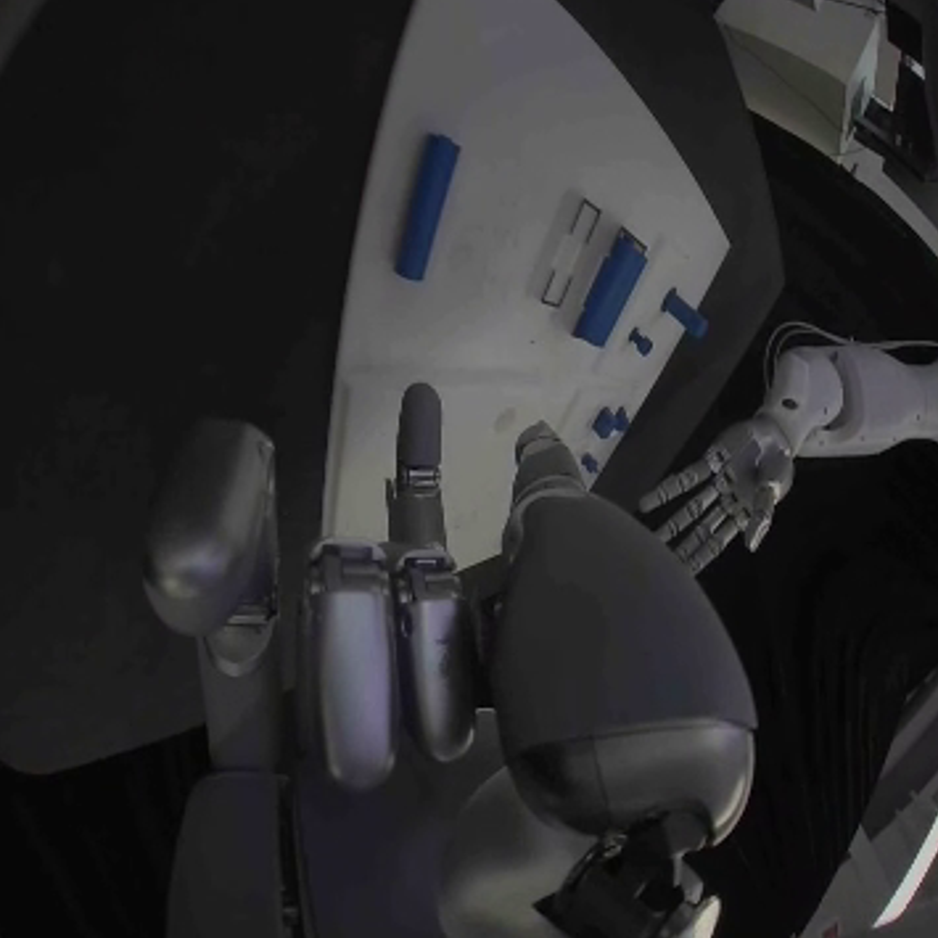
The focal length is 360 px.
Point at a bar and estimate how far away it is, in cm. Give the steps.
Location: (429, 204)
Edge pixels: (407, 276), (445, 139)
Span in the image = sqrt((445 - 407)^2 + (276 - 139)^2) = 142 px
True span ≈ 4.8 cm
Depth = focal length * true span / span in the image = 360 * 4.8 / 142 = 12.2 cm
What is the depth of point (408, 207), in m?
0.13
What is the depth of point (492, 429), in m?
0.25
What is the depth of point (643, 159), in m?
0.18
